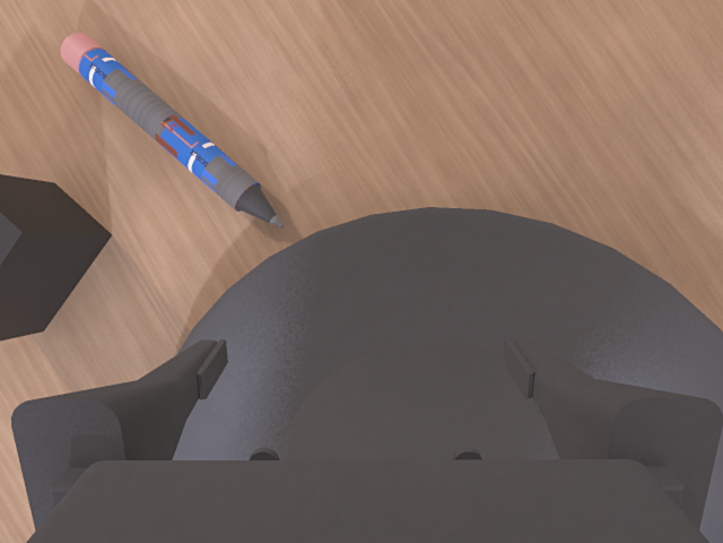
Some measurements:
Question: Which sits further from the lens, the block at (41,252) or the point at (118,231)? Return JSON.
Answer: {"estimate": "point at (118,231)"}

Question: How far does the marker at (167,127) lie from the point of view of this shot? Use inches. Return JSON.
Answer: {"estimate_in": 8.5}

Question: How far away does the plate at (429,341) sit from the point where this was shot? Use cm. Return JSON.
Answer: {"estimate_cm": 21.4}

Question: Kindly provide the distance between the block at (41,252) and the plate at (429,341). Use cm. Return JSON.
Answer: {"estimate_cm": 17.2}

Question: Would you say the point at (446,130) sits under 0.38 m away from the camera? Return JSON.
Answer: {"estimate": true}

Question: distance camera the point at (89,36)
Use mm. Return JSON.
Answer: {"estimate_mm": 238}

